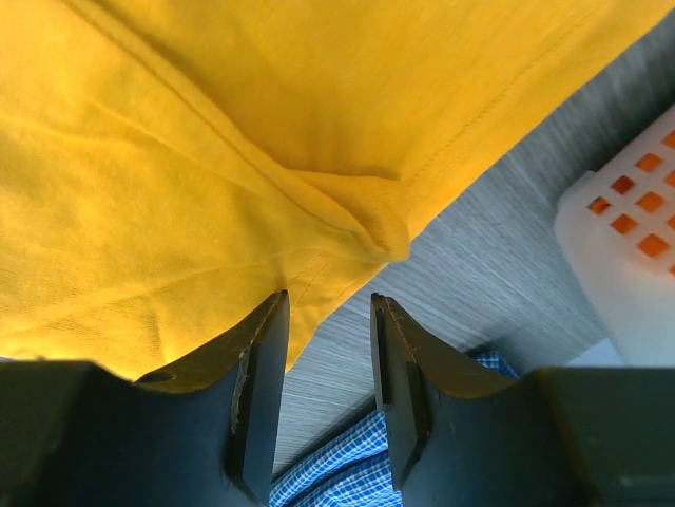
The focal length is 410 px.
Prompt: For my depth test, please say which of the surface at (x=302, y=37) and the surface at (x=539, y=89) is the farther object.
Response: The surface at (x=539, y=89), it's more distant.

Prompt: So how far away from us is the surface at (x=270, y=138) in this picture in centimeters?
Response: Its depth is about 12.4 centimetres.

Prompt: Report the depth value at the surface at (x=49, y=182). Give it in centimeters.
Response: Looks like 11.3 centimetres.

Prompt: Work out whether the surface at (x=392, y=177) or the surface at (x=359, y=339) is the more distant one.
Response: the surface at (x=359, y=339)

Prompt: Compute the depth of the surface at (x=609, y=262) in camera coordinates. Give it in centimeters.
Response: It's roughly 14.1 centimetres from the lens.

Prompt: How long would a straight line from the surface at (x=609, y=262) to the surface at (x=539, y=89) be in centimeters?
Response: Around 6.4 centimetres.

